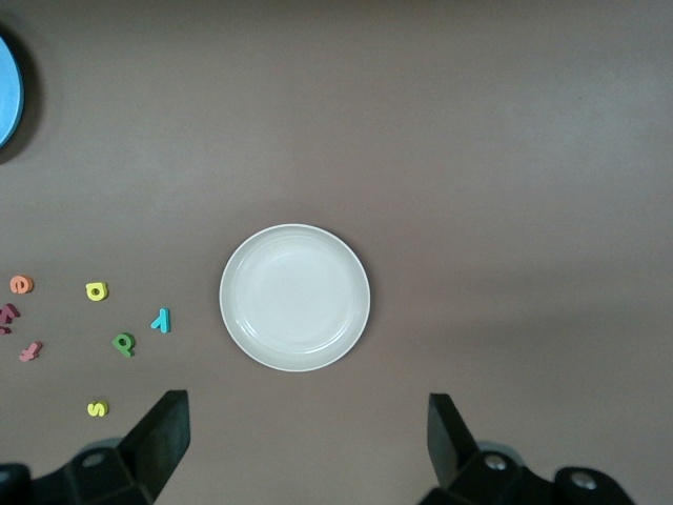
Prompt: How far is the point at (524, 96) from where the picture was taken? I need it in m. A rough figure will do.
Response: 0.52 meters, roughly.

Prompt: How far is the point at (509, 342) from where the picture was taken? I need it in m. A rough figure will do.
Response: 0.55 meters, roughly.

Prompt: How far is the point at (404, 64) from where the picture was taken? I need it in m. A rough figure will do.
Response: 0.52 meters, roughly.

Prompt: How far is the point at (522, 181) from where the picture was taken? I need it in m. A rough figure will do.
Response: 0.53 meters, roughly.

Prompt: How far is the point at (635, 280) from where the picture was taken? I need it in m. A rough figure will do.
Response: 0.54 meters, roughly.

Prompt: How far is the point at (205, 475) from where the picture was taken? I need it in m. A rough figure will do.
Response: 0.60 meters, roughly.

